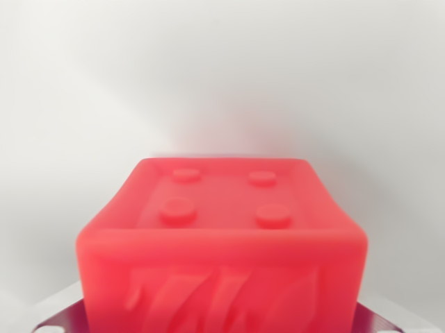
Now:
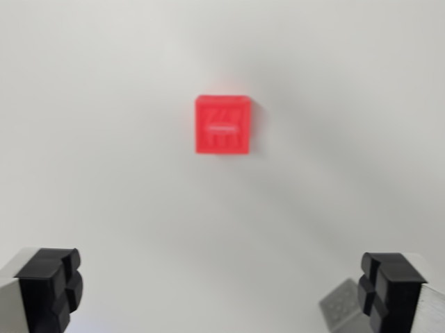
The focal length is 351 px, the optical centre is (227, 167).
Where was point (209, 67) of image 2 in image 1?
[179, 64]
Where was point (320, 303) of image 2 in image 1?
out of view
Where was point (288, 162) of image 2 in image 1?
out of view
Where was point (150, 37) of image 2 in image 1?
out of view
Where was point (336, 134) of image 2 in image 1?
out of view
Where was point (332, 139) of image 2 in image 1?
out of view
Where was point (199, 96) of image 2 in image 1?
[147, 159]
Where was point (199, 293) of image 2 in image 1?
out of view
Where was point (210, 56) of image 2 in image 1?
[181, 26]
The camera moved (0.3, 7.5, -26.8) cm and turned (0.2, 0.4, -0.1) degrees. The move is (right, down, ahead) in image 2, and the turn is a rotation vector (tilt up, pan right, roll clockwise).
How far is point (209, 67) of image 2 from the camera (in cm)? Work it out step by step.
Match in image 1: (179, 64)
Lens distortion: small
Without the rotation = (179, 64) rotated by (-0.2, -0.4, 0.1) degrees = (177, 65)
Shift in x = 177 − 209 = -32 px
Pixels from centre = 177 − 227 = -50 px
Depth = (focal length × move right − pixels from centre × move ahead) / shift = (351 × 0.3 − (-50) × (-26.8)) / (-32) = (105.3 − 1340) / (-32) = -1234.7 / (-32) = 38.6 cm
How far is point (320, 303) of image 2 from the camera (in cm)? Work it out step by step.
Match in image 1: out of view, so can't triangulate
Estimated depth ≈ 46.4 cm
